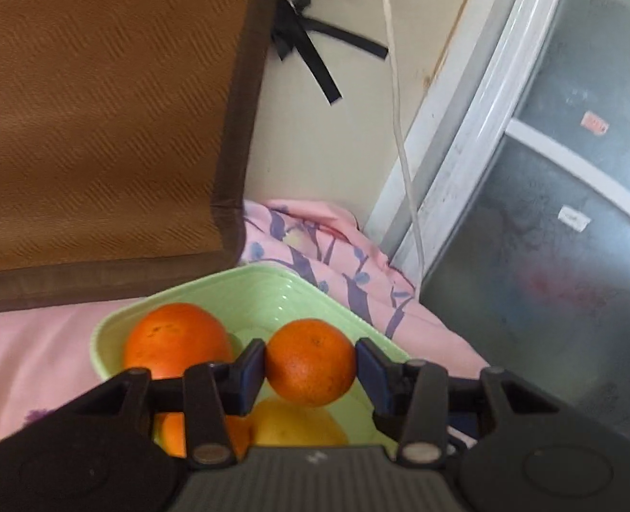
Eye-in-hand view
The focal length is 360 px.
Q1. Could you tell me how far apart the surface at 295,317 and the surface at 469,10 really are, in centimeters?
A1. The surface at 295,317 and the surface at 469,10 sit about 48.6 cm from each other.

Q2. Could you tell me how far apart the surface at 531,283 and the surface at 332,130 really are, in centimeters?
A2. The surface at 531,283 and the surface at 332,130 sit about 31.9 cm from each other.

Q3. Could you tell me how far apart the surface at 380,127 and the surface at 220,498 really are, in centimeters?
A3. The surface at 380,127 and the surface at 220,498 sit about 48.7 cm from each other.

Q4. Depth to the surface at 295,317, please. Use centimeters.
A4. In this image, the depth of the surface at 295,317 is roughly 28.4 cm.

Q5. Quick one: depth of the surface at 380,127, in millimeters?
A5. Seen from the camera, the surface at 380,127 lies at a depth of 469 mm.

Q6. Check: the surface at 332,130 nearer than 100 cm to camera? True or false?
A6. true

